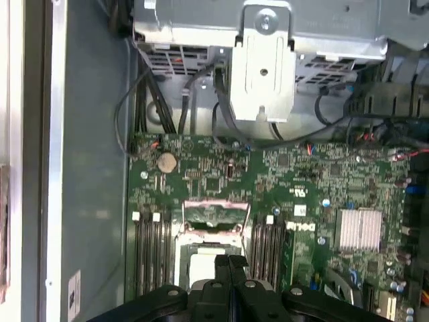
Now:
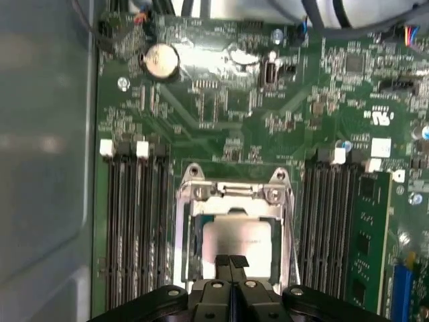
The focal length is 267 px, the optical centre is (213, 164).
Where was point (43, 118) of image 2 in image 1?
[107, 210]
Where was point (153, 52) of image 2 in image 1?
[162, 158]
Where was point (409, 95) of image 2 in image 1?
[317, 179]
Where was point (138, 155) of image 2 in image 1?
[153, 220]
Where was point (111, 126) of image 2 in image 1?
[137, 199]
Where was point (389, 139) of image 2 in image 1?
[305, 205]
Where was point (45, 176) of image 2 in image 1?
[107, 239]
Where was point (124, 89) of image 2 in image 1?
[144, 178]
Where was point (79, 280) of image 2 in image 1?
[118, 291]
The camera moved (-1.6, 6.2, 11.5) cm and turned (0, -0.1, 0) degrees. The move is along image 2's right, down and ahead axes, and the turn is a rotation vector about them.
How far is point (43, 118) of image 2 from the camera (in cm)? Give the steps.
In image 1: (107, 210)
Lens distortion: small
Without the rotation = (107, 210) rotated by (0, 0.1, 0) degrees = (108, 210)
Parallax in y = 210 - 118 = 92 px
Pixels from centre = 210 - 164 = 46 px
Depth = (focal length * move down - pixels from centre * move ahead) / parallax = (267 * 6.2 - 46 * 11.5) / 92 = (1655.4 - 529) / 92 = 1126.4 / 92 = 12.2 cm
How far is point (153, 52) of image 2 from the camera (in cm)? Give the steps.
In image 1: (162, 158)
Lens distortion: small
Without the rotation = (162, 158) rotated by (0, 0.1, 0) degrees = (162, 158)
Parallax in y = 158 - 52 = 106 px
Pixels from centre = 158 - 164 = -6 px
Depth = (focal length * move down - pixels from centre * move ahead) / parallax = (267 * 6.2 - (-6) * 11.5) / 106 = (1655.4 - (-69)) / 106 = 1724.4 / 106 = 16.3 cm
